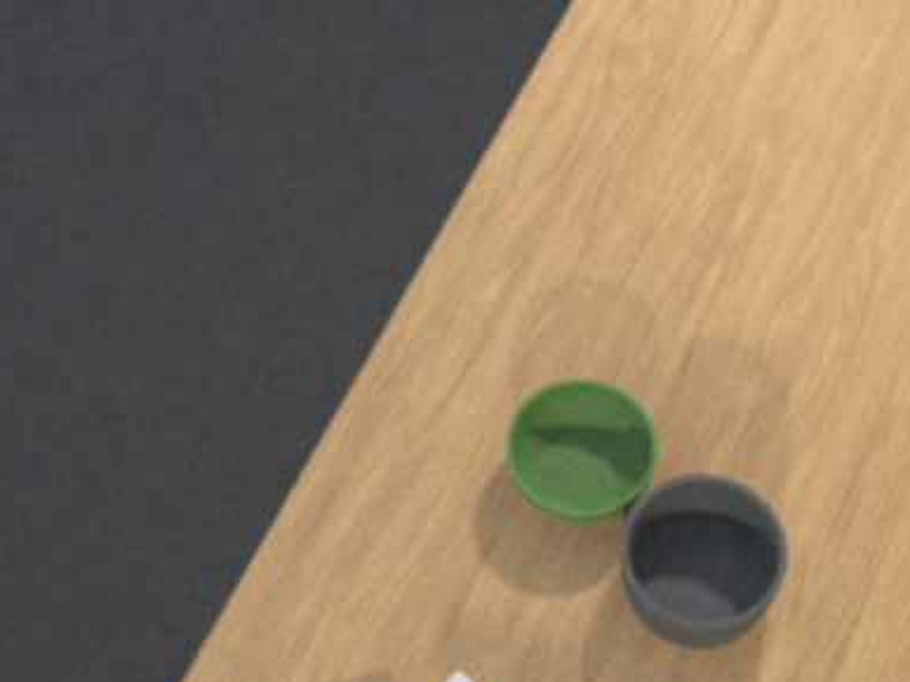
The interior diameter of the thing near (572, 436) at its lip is 3.7 inches.
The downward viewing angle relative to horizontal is 60°.
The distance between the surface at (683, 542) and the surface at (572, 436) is 4.2 inches.
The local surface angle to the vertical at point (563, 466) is 90°.
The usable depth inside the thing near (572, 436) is 1.3 inches.
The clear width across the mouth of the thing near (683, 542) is 3.8 inches.
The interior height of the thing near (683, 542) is 1.9 inches.
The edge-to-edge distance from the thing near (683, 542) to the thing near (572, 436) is 0.3 inches.
